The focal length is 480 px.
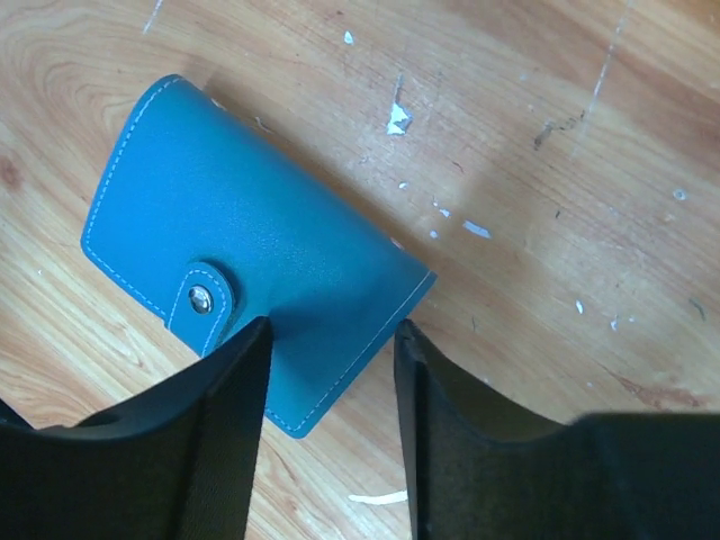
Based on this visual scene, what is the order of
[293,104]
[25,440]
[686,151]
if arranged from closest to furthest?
[25,440]
[686,151]
[293,104]

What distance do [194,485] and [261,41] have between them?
5.43 inches

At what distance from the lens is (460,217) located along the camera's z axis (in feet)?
0.491

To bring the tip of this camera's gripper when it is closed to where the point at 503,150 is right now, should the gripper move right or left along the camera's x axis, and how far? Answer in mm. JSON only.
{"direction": "right", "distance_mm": 50}

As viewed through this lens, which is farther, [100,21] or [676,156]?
[100,21]

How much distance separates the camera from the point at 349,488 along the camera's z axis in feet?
0.619

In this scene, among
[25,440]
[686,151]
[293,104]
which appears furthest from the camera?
[293,104]

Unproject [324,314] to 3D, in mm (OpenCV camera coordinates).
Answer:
(-10, 13, 142)

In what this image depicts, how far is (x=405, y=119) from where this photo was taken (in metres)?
0.147

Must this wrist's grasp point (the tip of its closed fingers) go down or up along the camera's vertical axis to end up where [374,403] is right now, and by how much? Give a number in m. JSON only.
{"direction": "down", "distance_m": 0.030}

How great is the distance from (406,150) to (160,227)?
0.265 feet

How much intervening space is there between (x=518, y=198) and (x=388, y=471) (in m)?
0.110

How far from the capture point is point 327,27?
0.148 m

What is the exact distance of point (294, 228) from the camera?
141 millimetres

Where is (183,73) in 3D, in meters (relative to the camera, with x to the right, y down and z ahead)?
(-0.062, -0.069, 0.167)

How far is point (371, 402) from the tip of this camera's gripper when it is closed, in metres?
0.041

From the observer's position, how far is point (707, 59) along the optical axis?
0.397ft

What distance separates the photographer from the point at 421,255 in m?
0.156

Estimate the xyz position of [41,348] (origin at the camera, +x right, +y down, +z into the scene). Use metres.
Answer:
(-0.151, 0.037, 0.225)

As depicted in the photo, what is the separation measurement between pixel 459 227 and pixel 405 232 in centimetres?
1.7

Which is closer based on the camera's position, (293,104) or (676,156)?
(676,156)

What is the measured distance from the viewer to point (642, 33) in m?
0.124

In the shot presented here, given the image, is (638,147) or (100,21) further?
(100,21)

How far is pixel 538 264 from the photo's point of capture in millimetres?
146

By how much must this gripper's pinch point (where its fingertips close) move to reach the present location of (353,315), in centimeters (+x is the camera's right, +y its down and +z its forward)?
(0.6, -0.5, -0.9)

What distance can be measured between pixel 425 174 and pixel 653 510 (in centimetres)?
12.8

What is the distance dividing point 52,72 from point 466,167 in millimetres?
163
